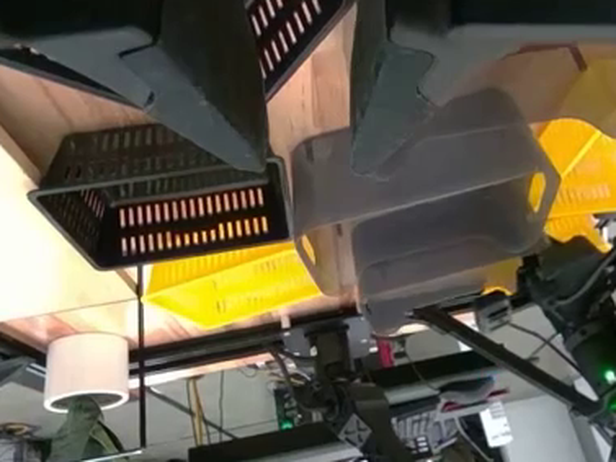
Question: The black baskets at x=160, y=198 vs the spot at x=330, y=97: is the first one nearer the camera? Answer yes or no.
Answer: No.

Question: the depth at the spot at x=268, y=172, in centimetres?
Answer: Roughly 43.3 cm from the viewpoint.

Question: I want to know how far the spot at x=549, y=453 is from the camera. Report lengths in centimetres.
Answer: Roughly 397.9 cm.

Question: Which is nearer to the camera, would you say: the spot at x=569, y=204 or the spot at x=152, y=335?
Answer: The spot at x=569, y=204 is closer.

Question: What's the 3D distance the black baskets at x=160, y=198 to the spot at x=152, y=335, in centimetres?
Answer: Roughly 31.7 cm in a straight line.

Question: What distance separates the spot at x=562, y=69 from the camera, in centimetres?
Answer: The spot at x=562, y=69 sits about 36.2 cm away.

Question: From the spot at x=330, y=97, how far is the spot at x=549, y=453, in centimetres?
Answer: My estimate is 447.9 cm.

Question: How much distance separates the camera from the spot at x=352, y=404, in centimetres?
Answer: Estimated at 66.3 cm.

